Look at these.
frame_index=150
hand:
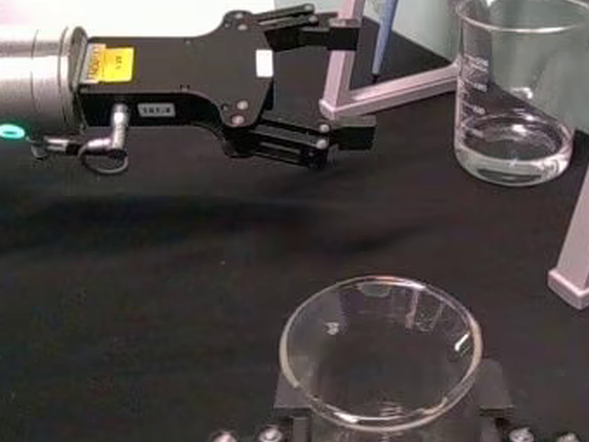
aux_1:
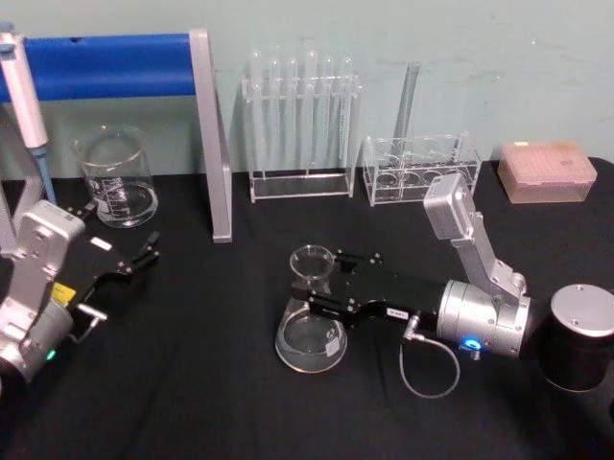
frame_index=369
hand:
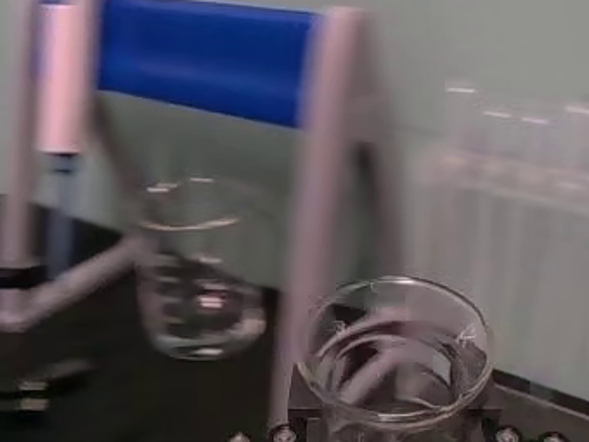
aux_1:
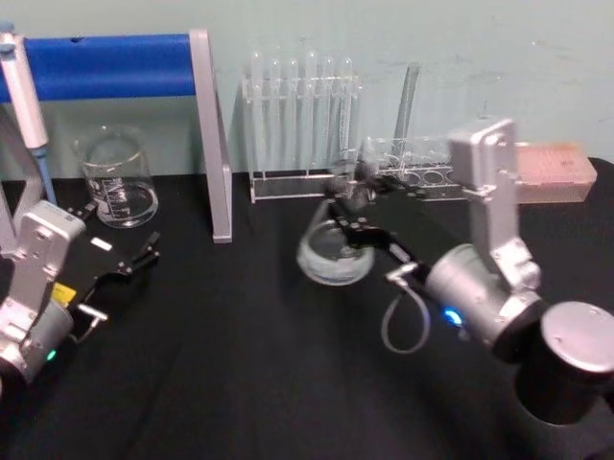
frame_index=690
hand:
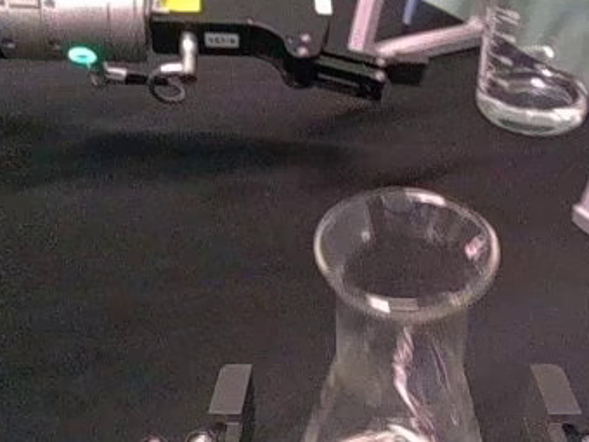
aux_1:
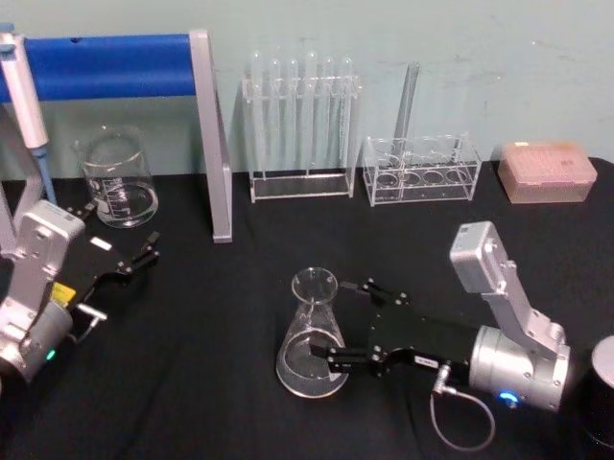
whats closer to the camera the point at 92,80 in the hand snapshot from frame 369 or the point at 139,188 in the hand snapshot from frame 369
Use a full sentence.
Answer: In the depth comparison of the point at 92,80 in the hand snapshot from frame 369 and the point at 139,188 in the hand snapshot from frame 369, the closer one is the point at 92,80 in the hand snapshot from frame 369.
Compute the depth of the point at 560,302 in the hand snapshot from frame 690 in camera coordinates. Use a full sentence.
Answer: The distance from the camera to the point at 560,302 in the hand snapshot from frame 690 is 35.2 cm.
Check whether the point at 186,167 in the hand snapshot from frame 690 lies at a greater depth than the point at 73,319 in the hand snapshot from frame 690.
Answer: Yes.
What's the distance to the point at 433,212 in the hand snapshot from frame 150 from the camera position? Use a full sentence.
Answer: The depth of the point at 433,212 in the hand snapshot from frame 150 is 45.2 cm.
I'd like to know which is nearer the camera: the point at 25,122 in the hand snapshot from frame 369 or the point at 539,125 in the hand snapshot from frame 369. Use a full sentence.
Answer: Weighing the point at 25,122 in the hand snapshot from frame 369 against the point at 539,125 in the hand snapshot from frame 369 for camera distance, the nearer is the point at 539,125 in the hand snapshot from frame 369.
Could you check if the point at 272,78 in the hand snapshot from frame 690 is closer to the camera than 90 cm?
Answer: Yes.
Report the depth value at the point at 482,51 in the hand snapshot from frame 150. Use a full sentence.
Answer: The point at 482,51 in the hand snapshot from frame 150 has a depth from the camera of 42.9 cm.
